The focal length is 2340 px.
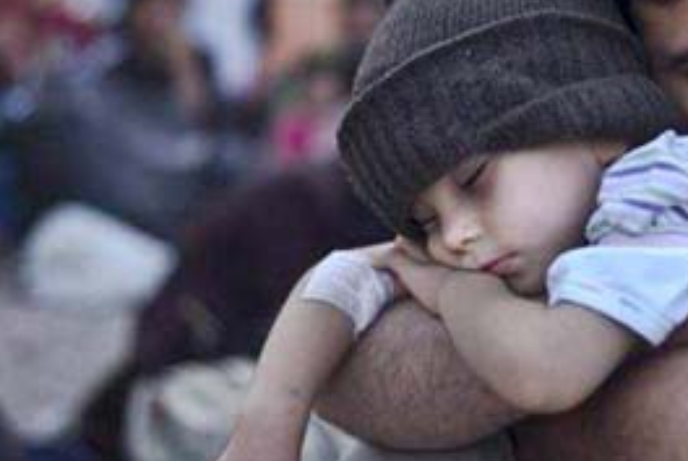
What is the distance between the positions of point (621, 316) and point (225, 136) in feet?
25.1

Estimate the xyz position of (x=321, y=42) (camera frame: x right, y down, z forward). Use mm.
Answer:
(-111, -937, 11671)

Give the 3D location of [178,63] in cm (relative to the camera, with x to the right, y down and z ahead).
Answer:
(-70, -71, 994)

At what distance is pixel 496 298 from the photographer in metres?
2.62

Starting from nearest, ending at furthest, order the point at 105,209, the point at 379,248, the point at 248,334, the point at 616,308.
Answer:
the point at 616,308, the point at 379,248, the point at 248,334, the point at 105,209

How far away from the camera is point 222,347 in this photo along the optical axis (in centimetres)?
612

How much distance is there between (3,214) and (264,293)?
3414 mm

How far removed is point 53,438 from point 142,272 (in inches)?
102

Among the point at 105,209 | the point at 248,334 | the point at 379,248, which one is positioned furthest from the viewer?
the point at 105,209

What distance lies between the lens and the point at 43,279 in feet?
28.9

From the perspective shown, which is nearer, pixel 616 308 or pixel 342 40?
pixel 616 308

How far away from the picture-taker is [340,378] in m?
2.89

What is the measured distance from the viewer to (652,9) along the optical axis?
287 cm

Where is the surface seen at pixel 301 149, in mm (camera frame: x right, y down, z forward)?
(-170, -320, 9257)

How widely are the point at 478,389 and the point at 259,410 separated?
28 cm

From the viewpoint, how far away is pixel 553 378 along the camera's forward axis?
8.18 feet

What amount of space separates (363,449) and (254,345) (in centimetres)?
321

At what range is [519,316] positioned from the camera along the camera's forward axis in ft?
8.32

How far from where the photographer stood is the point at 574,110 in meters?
2.67

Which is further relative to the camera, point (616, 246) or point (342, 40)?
point (342, 40)

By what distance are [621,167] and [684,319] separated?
0.20 meters

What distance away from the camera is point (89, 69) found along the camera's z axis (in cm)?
1005

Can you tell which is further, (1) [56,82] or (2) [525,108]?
(1) [56,82]
